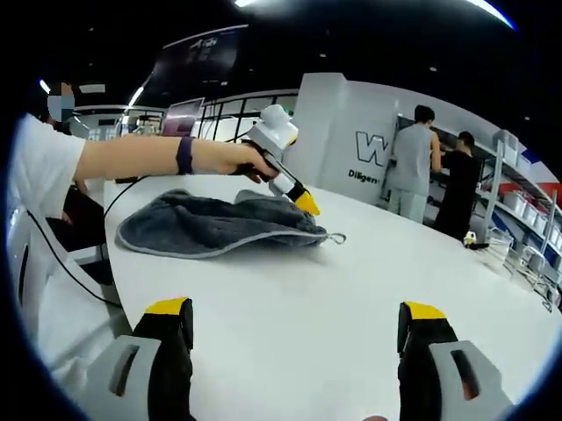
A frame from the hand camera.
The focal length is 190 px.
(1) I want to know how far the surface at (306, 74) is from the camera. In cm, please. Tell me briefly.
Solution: The surface at (306, 74) lies at roughly 248.1cm from the camera.
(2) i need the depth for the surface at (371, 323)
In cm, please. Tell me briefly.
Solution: In this image, the depth of the surface at (371, 323) is roughly 17.7cm.
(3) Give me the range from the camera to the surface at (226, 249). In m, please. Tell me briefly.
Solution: The surface at (226, 249) lies at roughly 0.249m from the camera.
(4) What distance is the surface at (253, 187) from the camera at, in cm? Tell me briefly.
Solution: The surface at (253, 187) is at a depth of 80.0cm.
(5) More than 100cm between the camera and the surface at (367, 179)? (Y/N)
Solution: Y
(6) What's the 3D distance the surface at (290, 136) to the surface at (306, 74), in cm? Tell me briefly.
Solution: The surface at (290, 136) and the surface at (306, 74) are 322.1cm apart.
